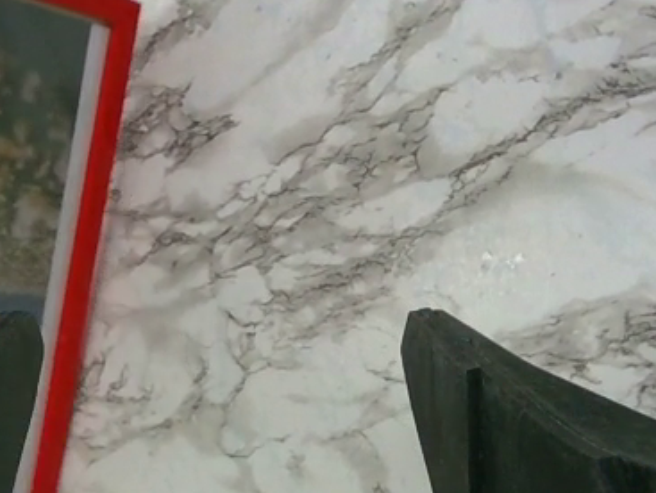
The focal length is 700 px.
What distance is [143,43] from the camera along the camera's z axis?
54.2cm

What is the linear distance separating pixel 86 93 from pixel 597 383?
13.65 inches

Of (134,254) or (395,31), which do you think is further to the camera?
(134,254)

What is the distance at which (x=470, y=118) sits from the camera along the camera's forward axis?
41.1cm

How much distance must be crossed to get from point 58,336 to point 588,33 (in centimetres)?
40.4

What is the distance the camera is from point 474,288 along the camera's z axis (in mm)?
405

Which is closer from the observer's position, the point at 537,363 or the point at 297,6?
the point at 537,363

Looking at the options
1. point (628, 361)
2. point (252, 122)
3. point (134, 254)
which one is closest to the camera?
point (628, 361)

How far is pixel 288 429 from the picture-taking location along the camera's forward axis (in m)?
0.458

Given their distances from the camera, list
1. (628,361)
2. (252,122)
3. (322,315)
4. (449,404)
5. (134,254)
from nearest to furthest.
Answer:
1. (449,404)
2. (628,361)
3. (322,315)
4. (252,122)
5. (134,254)

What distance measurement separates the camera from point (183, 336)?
50.2cm

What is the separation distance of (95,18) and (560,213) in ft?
1.020

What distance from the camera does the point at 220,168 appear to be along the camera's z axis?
496 millimetres

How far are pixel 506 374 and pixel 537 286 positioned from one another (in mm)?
295

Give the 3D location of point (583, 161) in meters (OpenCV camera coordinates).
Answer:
(0.132, -0.044, 0.381)

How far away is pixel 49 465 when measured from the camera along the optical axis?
539 mm

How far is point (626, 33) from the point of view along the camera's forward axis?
0.374 meters

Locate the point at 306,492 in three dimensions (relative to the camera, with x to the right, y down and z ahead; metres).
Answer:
(-0.014, 0.156, 0.449)

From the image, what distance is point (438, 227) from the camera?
0.417 metres

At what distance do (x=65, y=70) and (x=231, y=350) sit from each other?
21.6cm

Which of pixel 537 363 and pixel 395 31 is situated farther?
pixel 395 31

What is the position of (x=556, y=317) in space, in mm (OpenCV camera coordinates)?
(119, 37, 383)

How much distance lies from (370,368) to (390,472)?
61mm
